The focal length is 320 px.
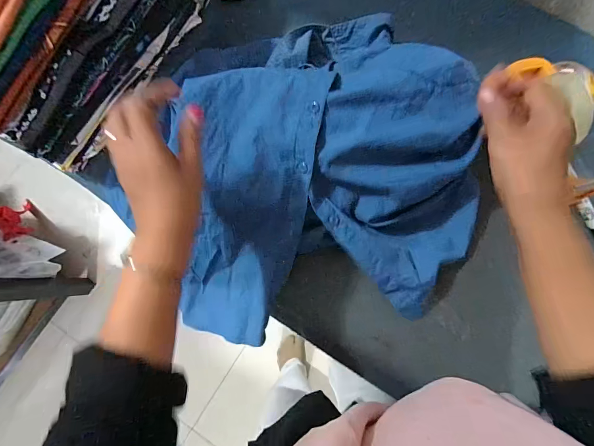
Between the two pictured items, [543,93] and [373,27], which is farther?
[373,27]

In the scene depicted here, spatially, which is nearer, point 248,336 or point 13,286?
point 248,336

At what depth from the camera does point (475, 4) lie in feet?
1.766

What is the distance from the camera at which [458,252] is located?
424mm

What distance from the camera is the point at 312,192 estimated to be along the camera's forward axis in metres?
0.373

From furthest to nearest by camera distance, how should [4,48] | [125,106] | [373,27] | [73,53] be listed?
[373,27] > [73,53] > [4,48] > [125,106]

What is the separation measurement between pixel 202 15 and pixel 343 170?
0.368 m

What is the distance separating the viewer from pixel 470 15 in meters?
0.551

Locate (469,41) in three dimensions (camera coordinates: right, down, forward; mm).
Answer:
(310, -326, 578)

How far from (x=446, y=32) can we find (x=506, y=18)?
0.090m

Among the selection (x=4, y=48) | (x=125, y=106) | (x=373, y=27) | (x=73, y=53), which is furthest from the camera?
(x=373, y=27)

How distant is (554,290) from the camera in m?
0.256

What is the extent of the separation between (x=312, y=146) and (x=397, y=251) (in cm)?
17.2

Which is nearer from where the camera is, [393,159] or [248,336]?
[393,159]

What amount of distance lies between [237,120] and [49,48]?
21.9 cm

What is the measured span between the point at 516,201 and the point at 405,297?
18.9 centimetres

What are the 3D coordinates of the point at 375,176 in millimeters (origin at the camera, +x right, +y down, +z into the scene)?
(92, -54, 375)

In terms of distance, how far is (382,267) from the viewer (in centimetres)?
38.7

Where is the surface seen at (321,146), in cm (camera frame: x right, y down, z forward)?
(2.8, -8.6, 35.8)

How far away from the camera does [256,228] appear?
0.392 metres

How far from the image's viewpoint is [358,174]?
37.3 centimetres

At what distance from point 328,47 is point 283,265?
1.100 ft

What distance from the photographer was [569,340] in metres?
0.253
